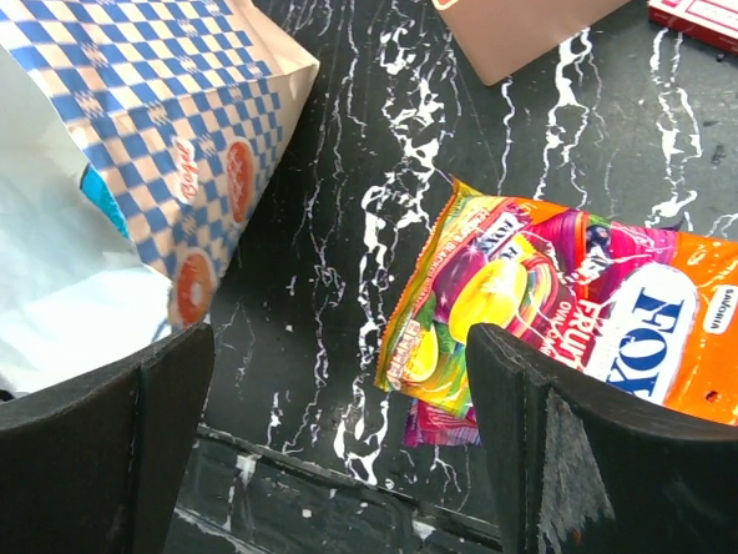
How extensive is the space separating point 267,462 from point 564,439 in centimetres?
34.7

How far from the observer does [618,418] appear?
0.243 feet

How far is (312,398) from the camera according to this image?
37.6cm

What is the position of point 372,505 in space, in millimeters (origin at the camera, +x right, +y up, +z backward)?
(2, -158, -338)

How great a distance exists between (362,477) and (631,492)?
0.996 ft

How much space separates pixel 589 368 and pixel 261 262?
28.3 cm

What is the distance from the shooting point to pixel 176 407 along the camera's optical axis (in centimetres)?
11.7

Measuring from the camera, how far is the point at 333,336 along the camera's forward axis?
0.375 metres

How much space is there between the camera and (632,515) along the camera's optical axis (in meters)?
0.066

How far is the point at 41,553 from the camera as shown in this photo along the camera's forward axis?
6.9 cm

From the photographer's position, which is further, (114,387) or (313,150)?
(313,150)

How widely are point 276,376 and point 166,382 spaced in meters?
0.294

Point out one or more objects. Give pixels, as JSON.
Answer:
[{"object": "paper bag", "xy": [155, 97]}]

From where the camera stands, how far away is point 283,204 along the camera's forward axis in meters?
0.423

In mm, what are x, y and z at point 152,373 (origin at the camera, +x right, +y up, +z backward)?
(-46, -20, -103)

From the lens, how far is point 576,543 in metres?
0.081

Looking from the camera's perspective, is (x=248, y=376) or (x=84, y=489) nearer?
(x=84, y=489)

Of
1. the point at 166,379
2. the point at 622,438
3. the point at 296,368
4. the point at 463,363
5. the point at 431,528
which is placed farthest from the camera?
the point at 296,368
